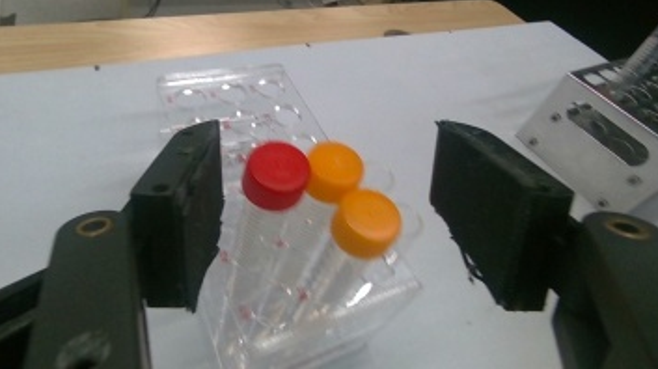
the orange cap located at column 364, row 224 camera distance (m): 0.125
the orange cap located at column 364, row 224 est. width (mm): 19
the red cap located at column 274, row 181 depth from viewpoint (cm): 12.1
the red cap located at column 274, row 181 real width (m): 0.020
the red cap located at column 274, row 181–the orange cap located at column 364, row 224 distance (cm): 3.1
